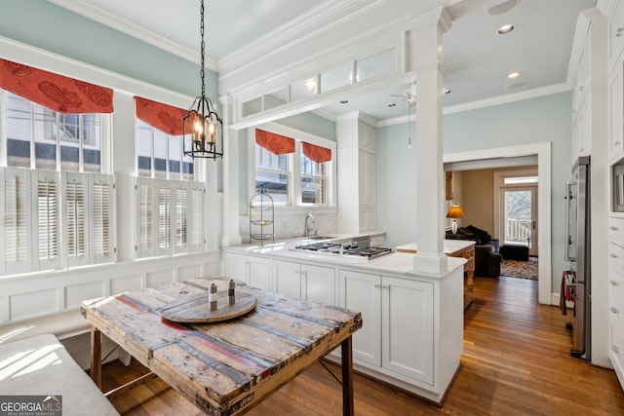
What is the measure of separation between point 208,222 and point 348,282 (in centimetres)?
185

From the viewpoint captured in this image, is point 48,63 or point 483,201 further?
point 483,201

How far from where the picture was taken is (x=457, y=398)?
206cm

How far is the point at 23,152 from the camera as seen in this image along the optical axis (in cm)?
225

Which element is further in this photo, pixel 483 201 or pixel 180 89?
pixel 483 201

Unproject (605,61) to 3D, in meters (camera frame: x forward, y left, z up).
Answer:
(2.38, -2.41, 1.20)

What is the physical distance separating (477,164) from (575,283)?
9.20 ft

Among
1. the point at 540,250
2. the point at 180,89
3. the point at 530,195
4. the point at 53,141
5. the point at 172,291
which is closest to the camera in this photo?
the point at 172,291

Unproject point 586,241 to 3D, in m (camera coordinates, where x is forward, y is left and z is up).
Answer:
(2.48, -2.34, -0.28)

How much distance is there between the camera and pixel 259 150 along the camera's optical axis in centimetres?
413

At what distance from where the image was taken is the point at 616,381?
7.36 ft

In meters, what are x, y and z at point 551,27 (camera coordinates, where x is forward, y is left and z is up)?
(2.72, -2.24, 1.69)

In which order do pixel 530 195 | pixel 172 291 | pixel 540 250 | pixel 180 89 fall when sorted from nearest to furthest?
pixel 172 291 < pixel 180 89 < pixel 540 250 < pixel 530 195

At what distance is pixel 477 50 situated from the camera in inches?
122

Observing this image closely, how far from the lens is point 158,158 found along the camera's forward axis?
9.84 feet

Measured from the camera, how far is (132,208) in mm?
2762

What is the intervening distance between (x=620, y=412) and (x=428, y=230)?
1702 mm

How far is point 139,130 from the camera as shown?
2.88 meters

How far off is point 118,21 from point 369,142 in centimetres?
405

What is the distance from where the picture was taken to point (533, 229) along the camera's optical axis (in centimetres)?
790

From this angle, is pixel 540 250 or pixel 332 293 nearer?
pixel 332 293

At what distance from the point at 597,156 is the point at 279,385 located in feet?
9.93

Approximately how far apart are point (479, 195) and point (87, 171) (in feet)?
31.6
